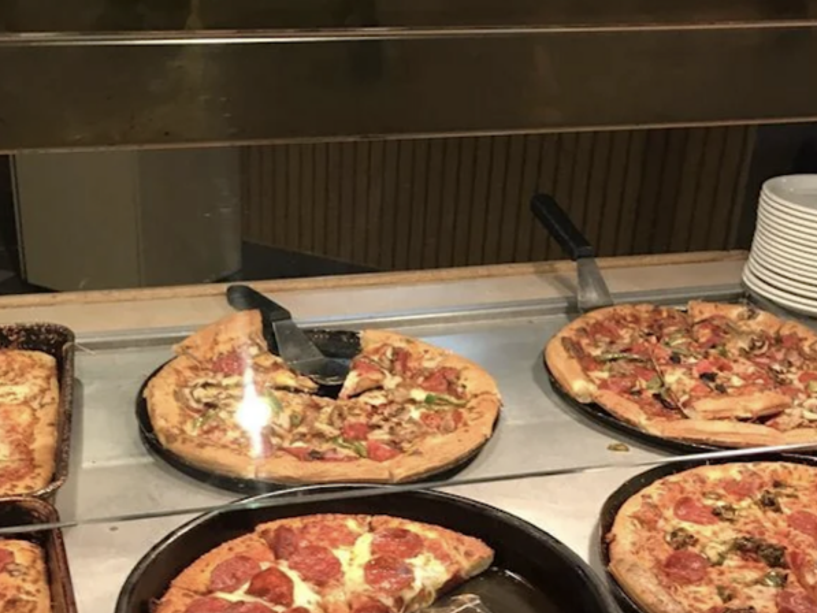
Quick question, how long is the round vegetable pizza at [312, 427]? I need it in feet. -> Around 1.0 ft.
How much distance separates the camera from the round vegetable pizza at [312, 427]? I need it in feet. -> Around 4.6 ft.
